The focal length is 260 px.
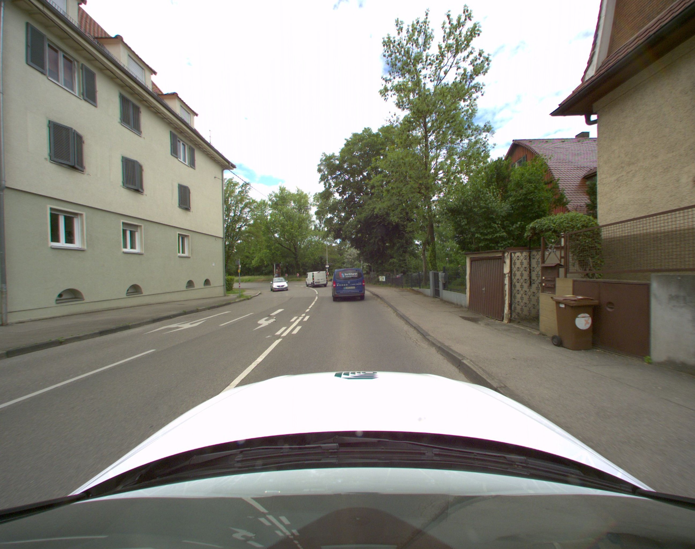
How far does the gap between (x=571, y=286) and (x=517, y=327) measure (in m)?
1.73

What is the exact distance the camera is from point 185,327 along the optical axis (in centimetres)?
869

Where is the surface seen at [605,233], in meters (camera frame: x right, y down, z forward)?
(5.57, -0.87, 5.72)

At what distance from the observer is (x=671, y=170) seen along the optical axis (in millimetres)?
4516

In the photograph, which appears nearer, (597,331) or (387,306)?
(597,331)

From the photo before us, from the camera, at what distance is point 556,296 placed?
4.79m

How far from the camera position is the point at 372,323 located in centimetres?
782

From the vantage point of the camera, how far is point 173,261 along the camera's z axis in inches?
610

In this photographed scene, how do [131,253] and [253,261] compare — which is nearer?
[131,253]

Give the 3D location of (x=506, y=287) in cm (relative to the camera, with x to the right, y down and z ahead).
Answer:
(439, 40, 739)

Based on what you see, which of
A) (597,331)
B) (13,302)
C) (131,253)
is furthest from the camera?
(131,253)

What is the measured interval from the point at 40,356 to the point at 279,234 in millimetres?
44494

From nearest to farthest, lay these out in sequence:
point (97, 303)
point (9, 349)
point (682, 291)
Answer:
point (682, 291)
point (9, 349)
point (97, 303)

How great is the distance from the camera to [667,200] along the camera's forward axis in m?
4.60

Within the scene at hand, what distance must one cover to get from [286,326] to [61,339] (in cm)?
553

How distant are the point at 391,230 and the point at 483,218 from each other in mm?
18051

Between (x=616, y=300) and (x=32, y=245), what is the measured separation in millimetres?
15730

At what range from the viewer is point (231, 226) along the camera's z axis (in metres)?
36.3

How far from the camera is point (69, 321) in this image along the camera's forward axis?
349 inches

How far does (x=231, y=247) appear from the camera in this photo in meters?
37.1

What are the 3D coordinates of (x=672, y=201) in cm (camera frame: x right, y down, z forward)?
(555, -123, 451)

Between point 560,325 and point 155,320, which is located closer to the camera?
point 560,325

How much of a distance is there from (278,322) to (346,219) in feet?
66.7
